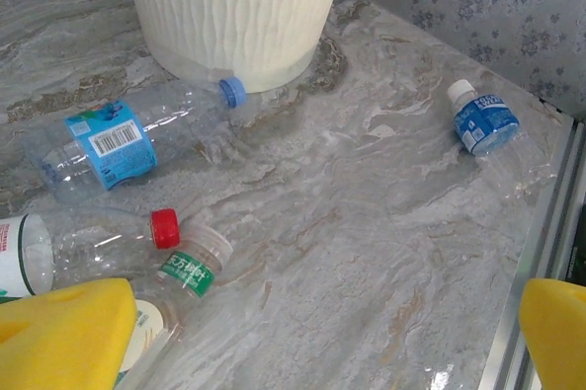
Suppose someone exchanges the positions of the green-labelled bottle at (187, 270) and the red-capped bottle at (99, 245); where would the red-capped bottle at (99, 245) sit relative to the green-labelled bottle at (187, 270) in the photo, right or left? -> right
If you trim the photo inward from its left edge, which gets cut off first, the green-labelled bottle at (187, 270) or the red-capped bottle at (99, 245)? -> the red-capped bottle
Plotting raw top-origin pixel (x, y) centers on a standard y-up chart, which point sits nearer the chart's bottom, the red-capped bottle at (99, 245) or the blue label at (108, 143)? -> the blue label
